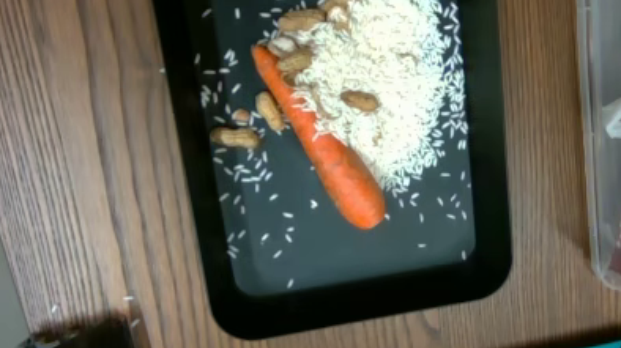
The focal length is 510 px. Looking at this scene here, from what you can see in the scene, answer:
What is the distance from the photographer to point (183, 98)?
1.034 feet

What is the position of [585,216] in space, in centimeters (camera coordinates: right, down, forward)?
(19.8, 3.1, 34.6)

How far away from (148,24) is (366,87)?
131 mm

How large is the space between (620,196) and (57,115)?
0.358m

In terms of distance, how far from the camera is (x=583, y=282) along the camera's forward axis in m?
0.356

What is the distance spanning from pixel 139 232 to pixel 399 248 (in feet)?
0.545

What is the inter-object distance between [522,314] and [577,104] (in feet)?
0.511

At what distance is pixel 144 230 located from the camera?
13.15 inches

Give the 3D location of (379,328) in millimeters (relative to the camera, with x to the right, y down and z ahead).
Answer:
(48, 108, 355)

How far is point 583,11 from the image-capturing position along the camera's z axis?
1.031 ft

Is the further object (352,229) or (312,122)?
(352,229)

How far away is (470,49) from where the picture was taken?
318 millimetres

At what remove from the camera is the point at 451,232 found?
342 mm

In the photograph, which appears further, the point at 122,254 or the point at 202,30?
the point at 122,254

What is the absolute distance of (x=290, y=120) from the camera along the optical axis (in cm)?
30.6

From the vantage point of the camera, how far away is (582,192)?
13.47 inches

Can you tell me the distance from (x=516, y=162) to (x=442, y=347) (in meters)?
0.142

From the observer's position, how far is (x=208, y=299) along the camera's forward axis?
1.108 ft

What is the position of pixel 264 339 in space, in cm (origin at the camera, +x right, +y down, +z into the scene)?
(-3.0, 11.2, 35.3)

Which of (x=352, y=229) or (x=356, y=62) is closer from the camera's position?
(x=356, y=62)

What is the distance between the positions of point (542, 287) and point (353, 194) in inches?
6.49
